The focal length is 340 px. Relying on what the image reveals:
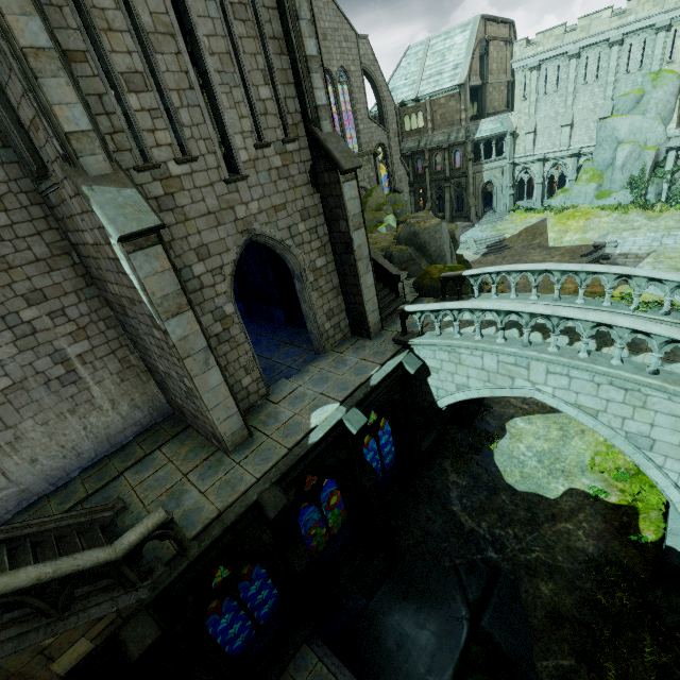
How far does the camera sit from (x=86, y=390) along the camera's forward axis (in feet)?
32.8

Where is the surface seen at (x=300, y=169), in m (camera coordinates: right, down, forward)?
(-1.25, -5.35, 10.67)

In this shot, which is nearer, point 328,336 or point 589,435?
point 328,336

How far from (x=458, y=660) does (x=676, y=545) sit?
6.67m

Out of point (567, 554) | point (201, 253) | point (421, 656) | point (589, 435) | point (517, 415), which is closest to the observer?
point (201, 253)

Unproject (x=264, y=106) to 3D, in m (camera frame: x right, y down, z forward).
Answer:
(-2.11, -6.46, 9.42)

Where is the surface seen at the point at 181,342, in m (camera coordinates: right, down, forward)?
(-3.69, 0.06, 7.89)

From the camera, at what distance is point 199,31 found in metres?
7.91

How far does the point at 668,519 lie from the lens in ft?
31.8

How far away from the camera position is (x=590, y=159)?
35.4 meters

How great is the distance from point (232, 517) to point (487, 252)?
34.9m

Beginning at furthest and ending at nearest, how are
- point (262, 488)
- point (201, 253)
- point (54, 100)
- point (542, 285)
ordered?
1. point (542, 285)
2. point (201, 253)
3. point (262, 488)
4. point (54, 100)

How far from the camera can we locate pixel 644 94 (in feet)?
100.0

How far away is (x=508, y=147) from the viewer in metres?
39.0

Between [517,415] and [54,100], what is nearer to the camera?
[54,100]

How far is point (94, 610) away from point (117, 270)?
6.54 meters

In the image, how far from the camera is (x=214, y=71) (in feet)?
27.2

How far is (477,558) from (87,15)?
1761 cm

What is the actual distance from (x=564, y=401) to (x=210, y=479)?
9.75 meters

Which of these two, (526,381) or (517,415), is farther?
(517,415)

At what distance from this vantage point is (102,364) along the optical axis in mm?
10211

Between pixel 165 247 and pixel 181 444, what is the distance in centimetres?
605

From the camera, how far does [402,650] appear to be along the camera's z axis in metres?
10.1
